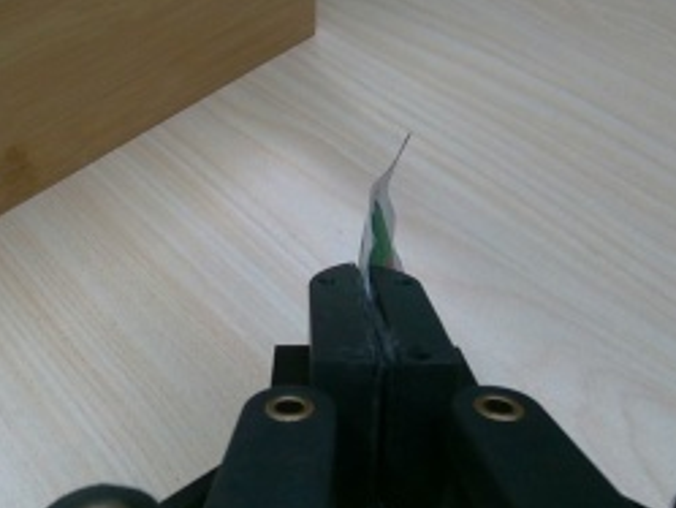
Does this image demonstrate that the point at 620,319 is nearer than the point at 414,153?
Yes

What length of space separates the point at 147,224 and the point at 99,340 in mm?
48

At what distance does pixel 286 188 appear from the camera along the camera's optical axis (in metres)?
0.222

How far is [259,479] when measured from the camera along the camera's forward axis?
58 mm

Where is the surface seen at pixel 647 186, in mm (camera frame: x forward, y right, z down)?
(230, 117, -26)

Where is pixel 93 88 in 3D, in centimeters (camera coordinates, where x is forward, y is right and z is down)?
(20.6, -8.7, -5.9)

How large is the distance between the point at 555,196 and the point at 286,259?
0.340 ft

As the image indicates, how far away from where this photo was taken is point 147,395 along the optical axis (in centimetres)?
17.1

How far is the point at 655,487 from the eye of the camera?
163mm

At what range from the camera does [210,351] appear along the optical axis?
7.10 inches

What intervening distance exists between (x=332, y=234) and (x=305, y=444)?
0.148 m

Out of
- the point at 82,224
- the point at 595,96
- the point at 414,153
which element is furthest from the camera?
the point at 595,96

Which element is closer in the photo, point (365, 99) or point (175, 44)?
point (175, 44)

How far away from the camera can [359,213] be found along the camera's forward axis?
0.216 metres

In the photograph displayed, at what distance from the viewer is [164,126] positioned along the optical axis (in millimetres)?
239

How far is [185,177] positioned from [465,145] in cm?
11.1

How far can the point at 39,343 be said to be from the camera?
0.179m
